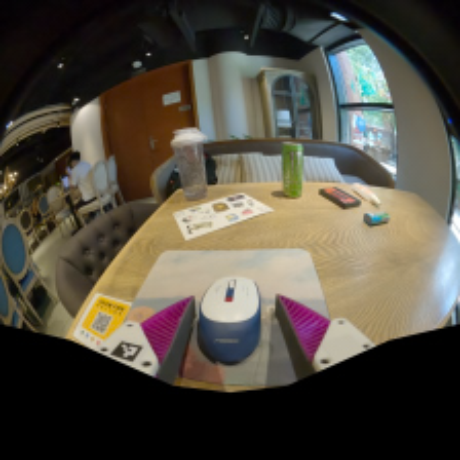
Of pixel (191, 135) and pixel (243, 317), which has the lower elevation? It's pixel (243, 317).
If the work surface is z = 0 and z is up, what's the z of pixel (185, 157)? Its height is 0.135 m.
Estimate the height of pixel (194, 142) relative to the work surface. It's 0.171 m up.
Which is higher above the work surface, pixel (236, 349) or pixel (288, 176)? Pixel (288, 176) is higher.
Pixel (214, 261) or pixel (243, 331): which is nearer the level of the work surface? Pixel (214, 261) is lower.
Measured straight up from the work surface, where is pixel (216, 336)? It's 0.039 m up.
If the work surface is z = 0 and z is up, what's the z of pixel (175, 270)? It's 0.000 m up.
